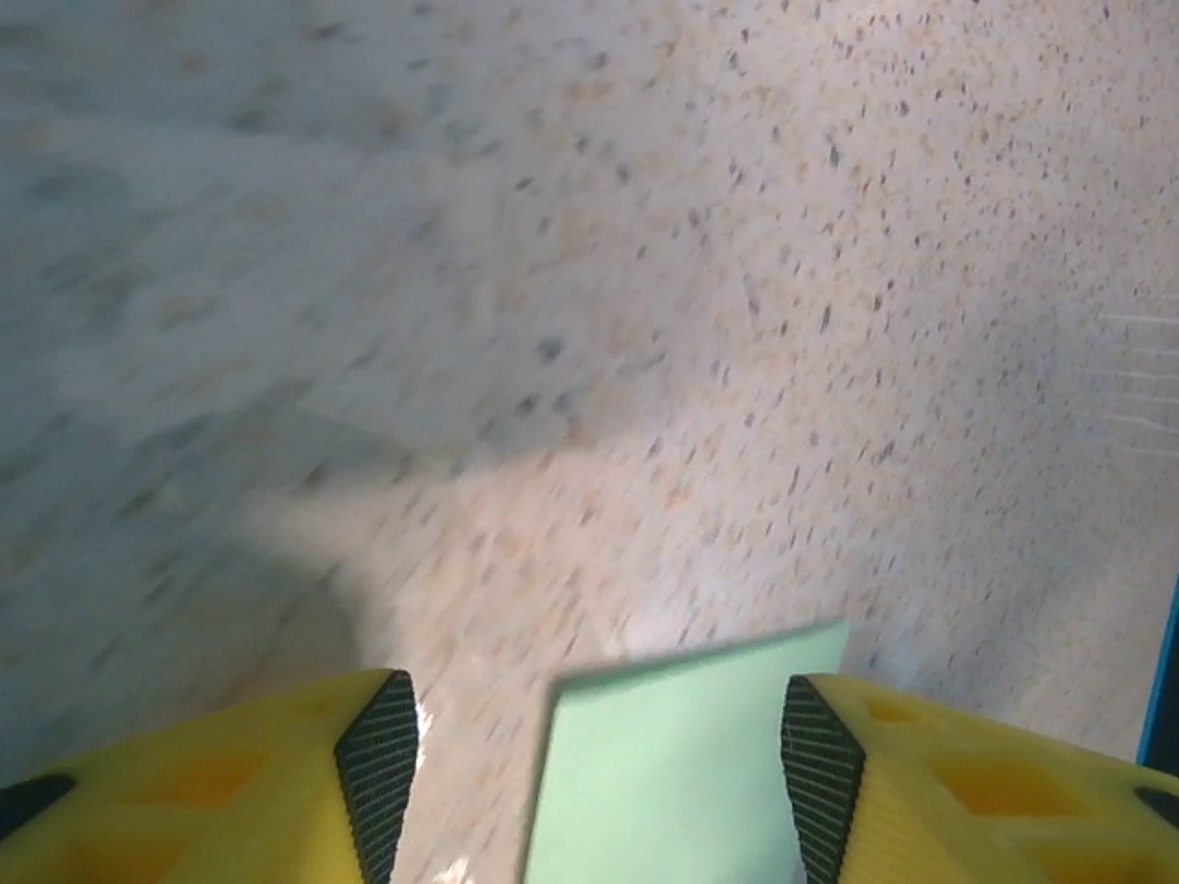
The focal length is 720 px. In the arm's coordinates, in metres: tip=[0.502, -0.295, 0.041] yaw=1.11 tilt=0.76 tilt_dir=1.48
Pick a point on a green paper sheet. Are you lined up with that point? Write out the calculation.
Green paper sheet: pixel (660, 778)
Spot straight below the gripper: (494, 635)
Error right in the picture ≈ 0.038 m
Error up in the picture ≈ -0.046 m
Picture right, in the arm's axes = (cos(yaw), sin(yaw)) = (cos(1.11), sin(1.11)) = (0.445, 0.896)
Picture up, in the arm's axes = (-sin(yaw), cos(yaw)) = (-0.896, 0.445)
Move = error right * picture right + error up * picture up = 0.038 * (0.445, 0.896) + (-0.046) * (-0.896, 0.445) = (0.058, 0.014) m
Goal = tip + move = (0.502, -0.295) + (0.058, 0.014) = (0.560, -0.281) m
Distance to move = sqrt(0.058^2 + 0.014^2) = 0.060 m
Lined up (within 0.02 m)? 0.060 >= 0.02, so no
